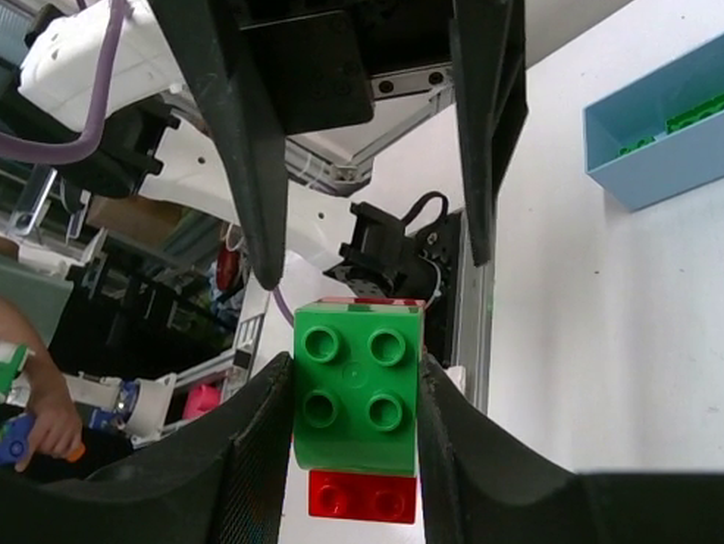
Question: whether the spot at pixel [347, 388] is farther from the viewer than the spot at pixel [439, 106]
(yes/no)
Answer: No

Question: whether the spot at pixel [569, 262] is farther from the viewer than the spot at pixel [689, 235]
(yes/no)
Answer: Yes

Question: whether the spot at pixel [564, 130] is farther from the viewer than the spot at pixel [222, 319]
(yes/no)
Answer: No

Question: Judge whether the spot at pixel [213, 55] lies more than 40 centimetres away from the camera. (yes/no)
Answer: No

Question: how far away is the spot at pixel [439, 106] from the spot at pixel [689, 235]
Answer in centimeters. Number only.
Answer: 48.0

